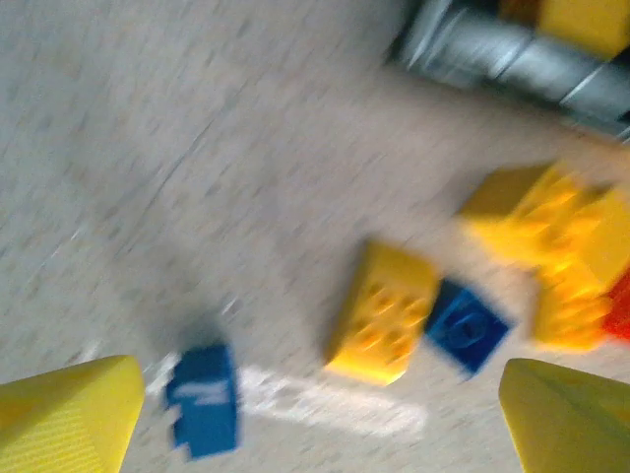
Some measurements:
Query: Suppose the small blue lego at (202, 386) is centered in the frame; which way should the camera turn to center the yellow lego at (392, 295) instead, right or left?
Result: right
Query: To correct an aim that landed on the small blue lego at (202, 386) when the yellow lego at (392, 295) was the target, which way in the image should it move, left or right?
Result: right
